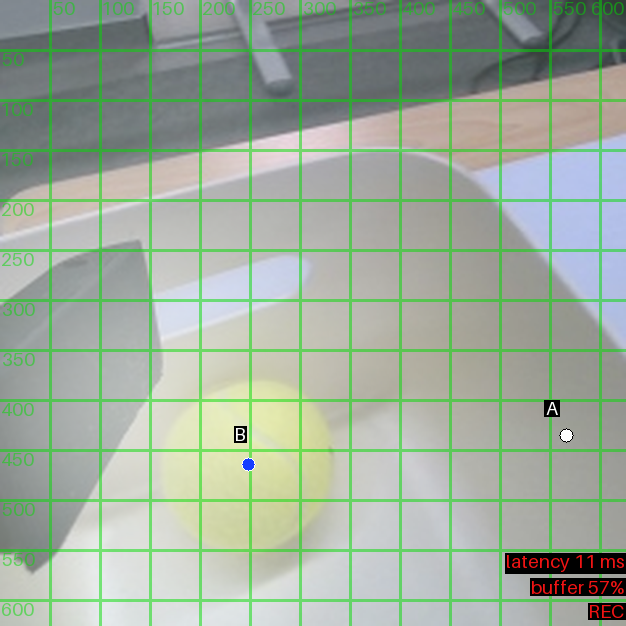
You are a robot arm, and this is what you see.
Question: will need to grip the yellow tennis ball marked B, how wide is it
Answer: roughly 6.6 cm

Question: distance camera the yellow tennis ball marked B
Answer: roughly 21.2 cm

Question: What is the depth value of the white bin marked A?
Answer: roughly 17.6 cm

